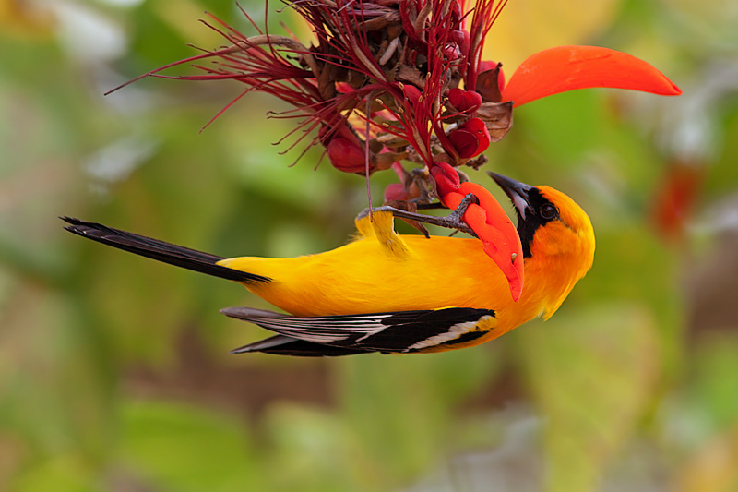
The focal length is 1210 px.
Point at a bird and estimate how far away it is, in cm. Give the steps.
Pixel: (394, 280)
Endpoints: (73, 232), (589, 265)
Span in pixels = √((589 - 73)² + (265 - 232)²) = 517 px
Actual span ≈ 20.4 cm
Distance = focal length × actual span / span in pixels = 1210 × 20.4 / 517 = 47.7 cm
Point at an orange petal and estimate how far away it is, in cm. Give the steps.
Pixel: (583, 74)
Endpoints: (511, 78), (677, 87)
Span in pixels = √((677 - 511)² + (87 - 78)²) = 166 px
Actual span ≈ 5.8 cm
Distance = focal length × actual span / span in pixels = 1210 × 5.8 / 166 = 42.3 cm
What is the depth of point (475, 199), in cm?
42.3
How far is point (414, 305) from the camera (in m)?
0.471
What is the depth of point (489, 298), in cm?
47.8
